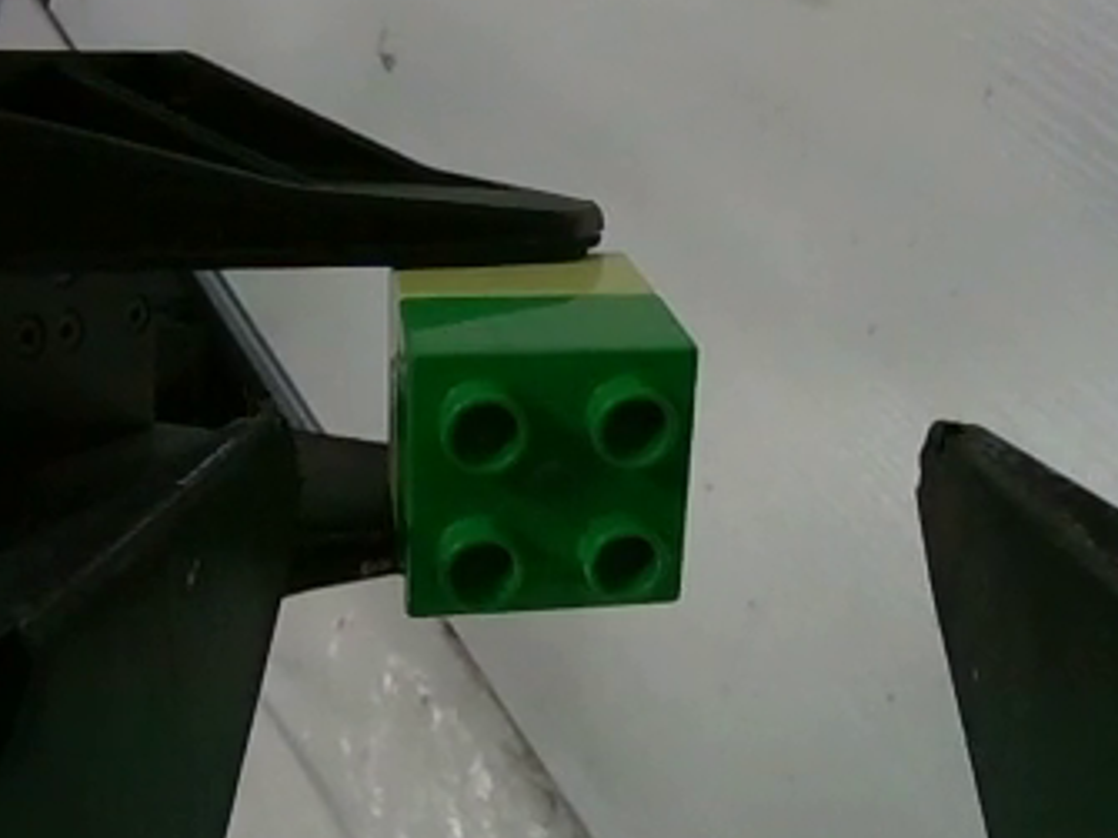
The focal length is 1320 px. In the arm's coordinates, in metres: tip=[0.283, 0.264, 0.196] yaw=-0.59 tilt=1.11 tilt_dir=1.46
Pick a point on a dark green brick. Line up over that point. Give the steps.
Dark green brick: at (542, 449)
Spot straight below the gripper: (602, 445)
Offset right in the picture ≈ 0.001 m
Offset up in the picture ≈ 0.001 m
Picture right, in the arm's axes = (cos(yaw), sin(yaw)) = (cos(-0.59), sin(-0.59)) = (0.831, -0.556)
Picture up, in the arm's axes = (-sin(yaw), cos(yaw)) = (0.556, 0.831)
Move = offset right × picture right + offset up × picture up = 0.001 × (0.831, -0.556) + 0.001 × (0.556, 0.831) = (0.001, 0.000) m
Goal = tip + move = (0.283, 0.264) + (0.001, 0.000) = (0.284, 0.264) m
Length of the move = √(0.001² + 0.000²) = 0.001 m
Already lined up (within 0.02 m)? 0.001 < 0.02, so yes
